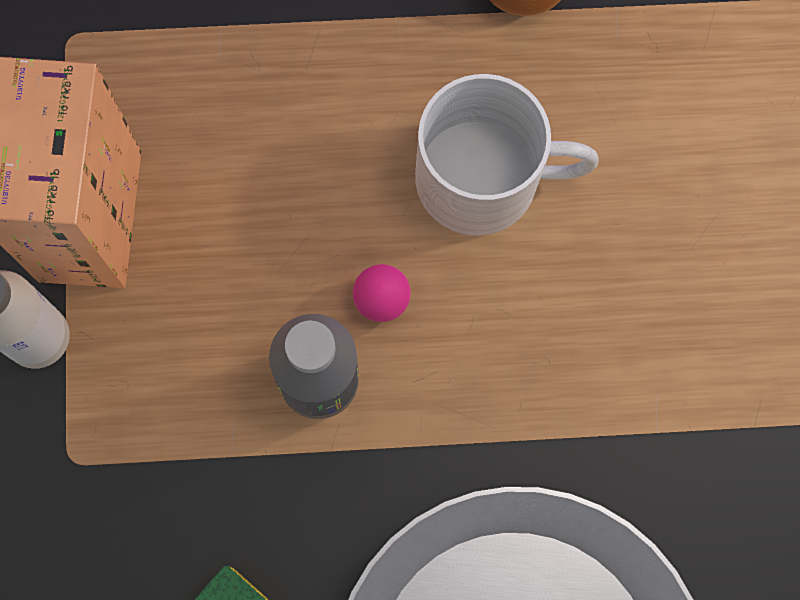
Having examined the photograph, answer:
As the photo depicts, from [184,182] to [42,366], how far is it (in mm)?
162

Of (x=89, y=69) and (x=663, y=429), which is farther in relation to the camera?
(x=663, y=429)

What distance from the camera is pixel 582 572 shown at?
912 mm

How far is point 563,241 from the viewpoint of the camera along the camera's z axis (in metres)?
0.97

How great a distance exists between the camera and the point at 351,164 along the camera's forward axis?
0.98 meters

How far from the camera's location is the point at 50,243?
2.776 ft

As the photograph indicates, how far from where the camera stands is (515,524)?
35.82 inches

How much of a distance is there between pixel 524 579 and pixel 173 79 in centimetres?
43.3

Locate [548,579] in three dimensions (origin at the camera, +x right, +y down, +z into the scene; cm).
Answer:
(9.9, 18.6, 91.1)

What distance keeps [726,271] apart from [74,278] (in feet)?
1.49

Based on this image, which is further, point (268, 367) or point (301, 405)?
point (268, 367)

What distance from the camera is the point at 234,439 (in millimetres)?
932

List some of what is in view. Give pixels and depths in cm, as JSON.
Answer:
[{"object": "bottle", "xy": [315, 365], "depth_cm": 82.0}, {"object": "box", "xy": [65, 173], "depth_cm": 80.5}]

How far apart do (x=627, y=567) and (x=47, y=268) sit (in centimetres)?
43.3

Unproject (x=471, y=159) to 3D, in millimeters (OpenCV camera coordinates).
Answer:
(51, -100, 975)

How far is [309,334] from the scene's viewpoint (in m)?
0.82

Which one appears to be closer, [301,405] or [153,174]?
[301,405]

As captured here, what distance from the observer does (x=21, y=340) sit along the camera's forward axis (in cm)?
86.2
